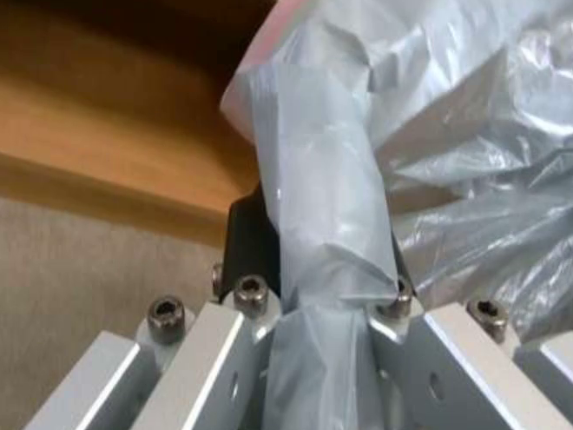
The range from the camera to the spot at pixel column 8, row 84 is 430 mm.
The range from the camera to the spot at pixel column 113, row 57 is 528 mm.
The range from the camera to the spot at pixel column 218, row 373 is 77 mm.
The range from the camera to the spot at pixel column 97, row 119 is 470 mm.
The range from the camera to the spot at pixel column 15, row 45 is 460 mm.
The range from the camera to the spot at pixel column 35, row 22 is 492 mm.
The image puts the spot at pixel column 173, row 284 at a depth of 496 mm.
